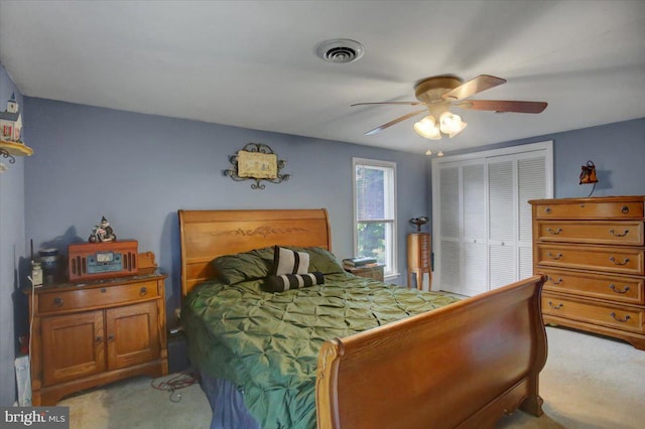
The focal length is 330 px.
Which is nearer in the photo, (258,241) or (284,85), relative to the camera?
(284,85)

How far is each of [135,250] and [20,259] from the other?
0.73 meters

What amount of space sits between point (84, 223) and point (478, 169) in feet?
15.9

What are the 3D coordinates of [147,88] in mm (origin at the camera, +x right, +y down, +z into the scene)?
(-1294, -936, 2447)

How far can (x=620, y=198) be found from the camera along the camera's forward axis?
10.6 ft

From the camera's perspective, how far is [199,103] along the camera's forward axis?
2.79 metres

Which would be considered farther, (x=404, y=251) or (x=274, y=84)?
(x=404, y=251)

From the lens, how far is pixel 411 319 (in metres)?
1.45

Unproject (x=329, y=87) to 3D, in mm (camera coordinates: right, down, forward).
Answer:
(49, -948, 2461)

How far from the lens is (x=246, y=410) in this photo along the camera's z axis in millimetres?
1611

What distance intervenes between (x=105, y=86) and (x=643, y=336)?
5.10m

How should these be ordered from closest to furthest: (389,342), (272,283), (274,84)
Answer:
1. (389,342)
2. (274,84)
3. (272,283)

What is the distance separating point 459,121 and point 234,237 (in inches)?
92.3

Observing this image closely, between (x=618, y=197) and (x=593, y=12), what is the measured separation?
95.5 inches

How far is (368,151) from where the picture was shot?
4.73 m

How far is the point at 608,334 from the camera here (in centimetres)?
334

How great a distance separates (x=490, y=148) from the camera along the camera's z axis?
4699 millimetres

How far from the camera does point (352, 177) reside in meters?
4.55

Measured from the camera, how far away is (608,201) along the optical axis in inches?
130

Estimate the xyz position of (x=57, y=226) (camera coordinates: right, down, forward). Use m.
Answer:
(-2.15, 0.09, 2.69)

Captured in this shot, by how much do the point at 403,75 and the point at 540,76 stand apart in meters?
0.98

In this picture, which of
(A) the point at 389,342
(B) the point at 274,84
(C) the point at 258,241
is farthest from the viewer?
(C) the point at 258,241

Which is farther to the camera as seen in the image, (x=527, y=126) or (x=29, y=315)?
(x=527, y=126)
